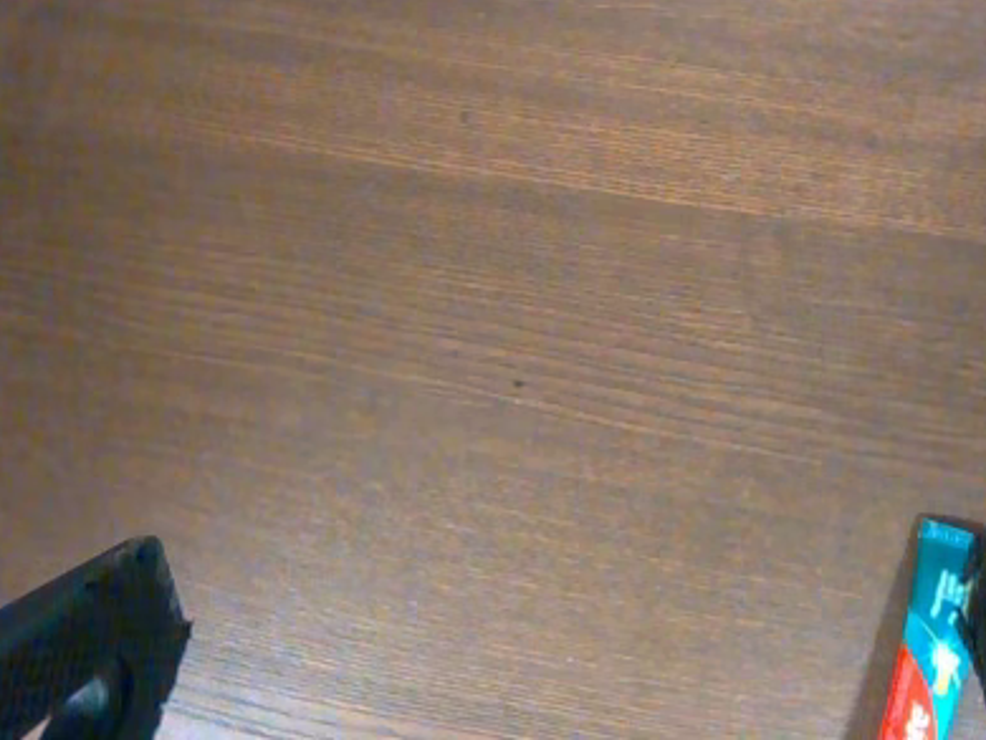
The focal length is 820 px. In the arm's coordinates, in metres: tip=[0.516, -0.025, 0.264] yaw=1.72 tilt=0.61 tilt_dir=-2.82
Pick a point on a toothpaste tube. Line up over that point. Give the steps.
Toothpaste tube: at (936, 662)
Where the gripper would land: (650, 452)
Gap right in the image ≈ 0.113 m
Gap up in the image ≈ -0.080 m
Image right, in the arm's axes = (cos(yaw), sin(yaw)) = (cos(1.72), sin(1.72)) = (-0.149, 0.989)
Image up, in the arm's axes = (-sin(yaw), cos(yaw)) = (-0.989, -0.149)
Move = gap right · image right + gap up · image up = 0.113 · (-0.149, 0.989) + (-0.080) · (-0.989, -0.149) = (0.062, 0.124) m
Goal = tip + move = (0.516, -0.025) + (0.062, 0.124) = (0.578, 0.099) m
Length of the move = √(0.062² + 0.124²) = 0.139 m
Already lined up (within 0.02 m)? 0.139 ≥ 0.02, so no
